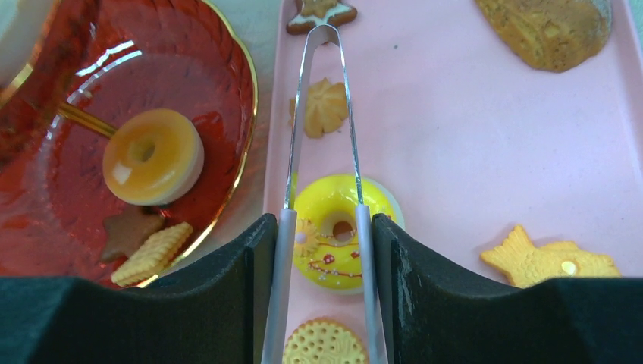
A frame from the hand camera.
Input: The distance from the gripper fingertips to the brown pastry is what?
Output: It's 17.5 cm.
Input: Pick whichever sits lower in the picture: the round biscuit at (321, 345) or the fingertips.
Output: The round biscuit at (321, 345) is lower in the picture.
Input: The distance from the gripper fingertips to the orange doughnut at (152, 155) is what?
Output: It's 13.2 cm.
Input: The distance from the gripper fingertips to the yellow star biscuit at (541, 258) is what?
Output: It's 11.3 cm.
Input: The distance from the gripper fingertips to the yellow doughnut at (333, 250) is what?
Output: It's 3.0 cm.
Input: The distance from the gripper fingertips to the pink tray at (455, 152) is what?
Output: It's 10.2 cm.
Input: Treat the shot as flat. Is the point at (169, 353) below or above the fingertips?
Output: In the shot, the point at (169, 353) is below the fingertips.
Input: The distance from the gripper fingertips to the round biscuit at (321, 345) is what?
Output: It's 7.9 cm.
